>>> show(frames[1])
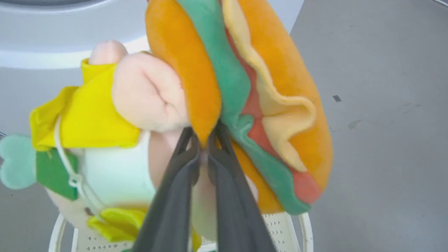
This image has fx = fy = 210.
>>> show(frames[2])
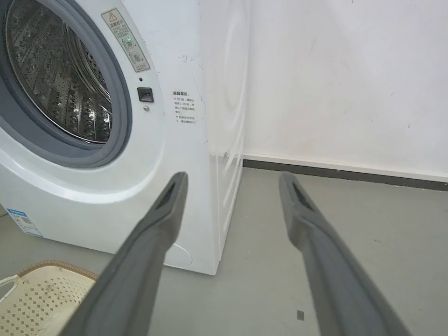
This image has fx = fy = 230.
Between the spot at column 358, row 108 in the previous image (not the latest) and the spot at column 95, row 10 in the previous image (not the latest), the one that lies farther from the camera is the spot at column 358, row 108 in the previous image (not the latest).
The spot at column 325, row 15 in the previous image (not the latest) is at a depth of 75.2 centimeters.
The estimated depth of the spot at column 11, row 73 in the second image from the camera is 48.6 centimeters.
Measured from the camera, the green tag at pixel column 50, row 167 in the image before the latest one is 10.1 centimeters away.
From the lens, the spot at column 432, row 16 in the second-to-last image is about 79.9 centimeters away.
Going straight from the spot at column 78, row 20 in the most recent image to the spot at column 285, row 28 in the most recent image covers 57.7 centimeters.
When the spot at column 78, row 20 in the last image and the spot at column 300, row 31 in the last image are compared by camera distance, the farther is the spot at column 300, row 31 in the last image.
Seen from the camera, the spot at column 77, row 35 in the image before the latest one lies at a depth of 25.4 centimeters.
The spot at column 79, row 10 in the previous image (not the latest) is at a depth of 22.9 centimeters.
